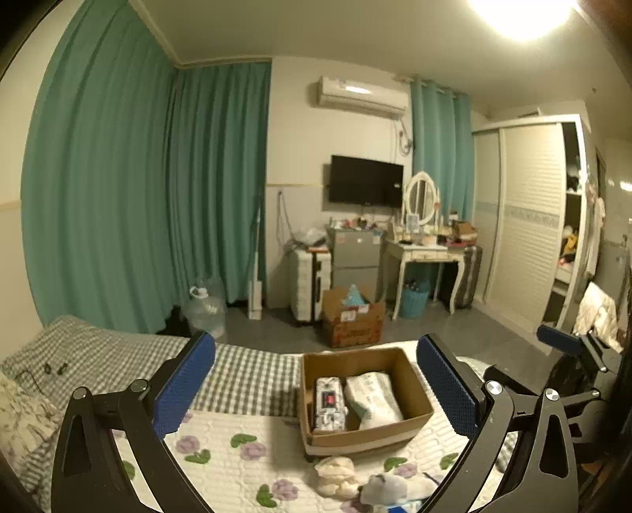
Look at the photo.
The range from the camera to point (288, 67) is 1.75 m.
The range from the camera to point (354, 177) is 2.07 m.
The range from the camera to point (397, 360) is 0.49 m.
